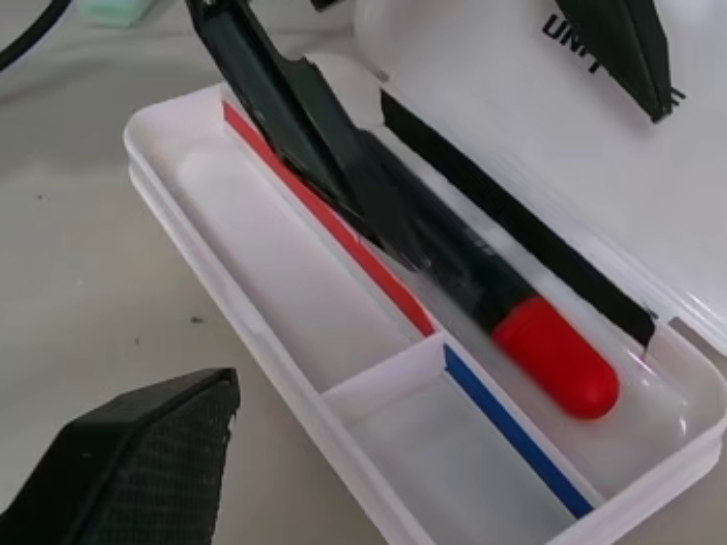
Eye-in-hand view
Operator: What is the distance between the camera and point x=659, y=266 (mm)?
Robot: 202 millimetres.
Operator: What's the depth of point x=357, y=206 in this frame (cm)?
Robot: 19.1 centimetres.
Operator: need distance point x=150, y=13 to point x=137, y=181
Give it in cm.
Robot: 11.5 centimetres.
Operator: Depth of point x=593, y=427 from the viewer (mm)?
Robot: 192 millimetres.
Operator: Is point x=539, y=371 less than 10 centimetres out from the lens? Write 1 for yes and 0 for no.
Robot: 0
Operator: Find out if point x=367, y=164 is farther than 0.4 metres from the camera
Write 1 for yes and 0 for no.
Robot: 0
